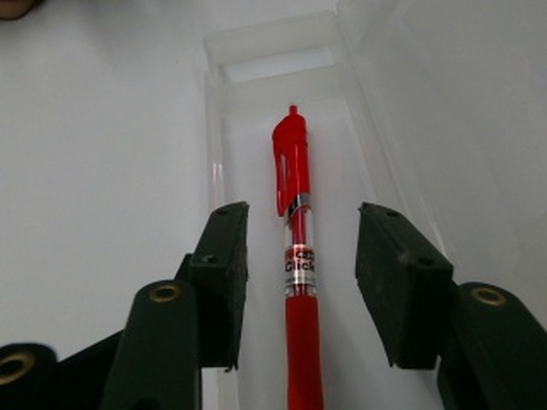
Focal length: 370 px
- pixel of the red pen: (296, 257)
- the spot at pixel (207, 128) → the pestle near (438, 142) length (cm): No pestle in this image
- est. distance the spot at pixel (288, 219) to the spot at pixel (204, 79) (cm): 11.0
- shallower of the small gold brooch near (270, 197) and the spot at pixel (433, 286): Small gold brooch not visible
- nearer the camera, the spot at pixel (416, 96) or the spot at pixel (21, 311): spot at pixel (21, 311)
